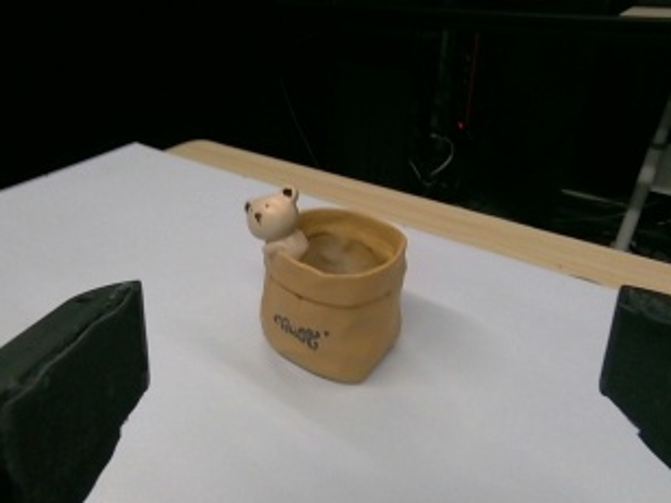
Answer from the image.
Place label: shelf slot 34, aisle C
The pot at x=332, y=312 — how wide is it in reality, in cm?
7.6
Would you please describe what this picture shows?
A small sack-shaped pot with a bear figure on its rim stands on a white surface between two dark gripper fingers, with a dark background behind.
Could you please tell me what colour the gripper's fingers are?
The gripper's fingers are a very dark, blackish green.
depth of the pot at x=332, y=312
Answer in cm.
24.4
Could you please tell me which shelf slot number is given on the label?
Slot 34
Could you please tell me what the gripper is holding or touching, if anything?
Nothing; the gripper is empty
